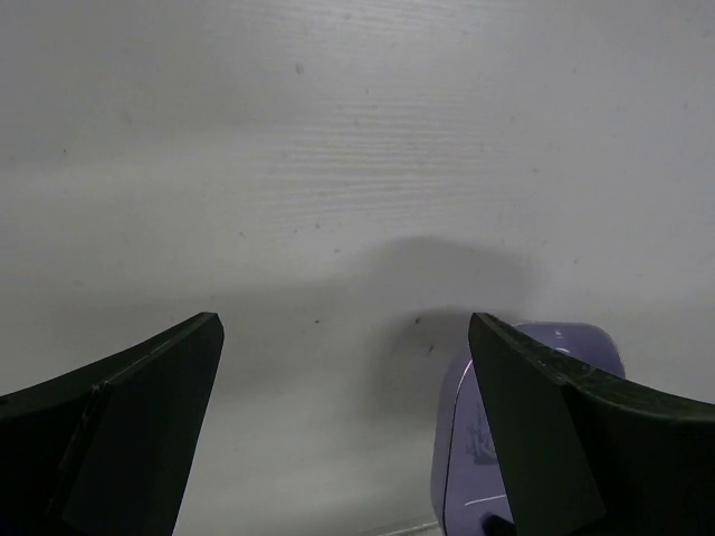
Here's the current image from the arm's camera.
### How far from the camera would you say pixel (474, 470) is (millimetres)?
272 millimetres or so.

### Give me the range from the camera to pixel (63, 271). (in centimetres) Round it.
23 centimetres from the camera.

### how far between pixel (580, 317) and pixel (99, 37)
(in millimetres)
Approximately 359 millimetres.

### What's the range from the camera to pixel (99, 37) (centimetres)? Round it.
Close to 20 centimetres.

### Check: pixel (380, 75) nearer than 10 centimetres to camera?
nope

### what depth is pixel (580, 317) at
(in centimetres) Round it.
34 centimetres or so.

